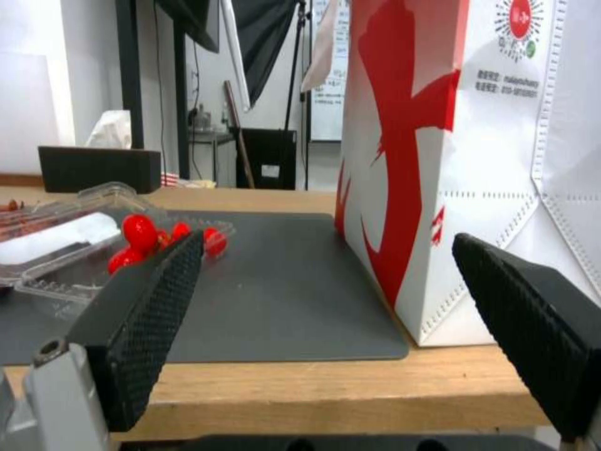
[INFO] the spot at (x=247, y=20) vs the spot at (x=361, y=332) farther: The spot at (x=247, y=20)
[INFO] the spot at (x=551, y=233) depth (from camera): 24.5 centimeters
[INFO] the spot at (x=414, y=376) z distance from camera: 21.7 centimeters
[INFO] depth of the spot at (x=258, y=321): 27.1 centimeters
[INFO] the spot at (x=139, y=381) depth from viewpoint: 7.5 centimeters
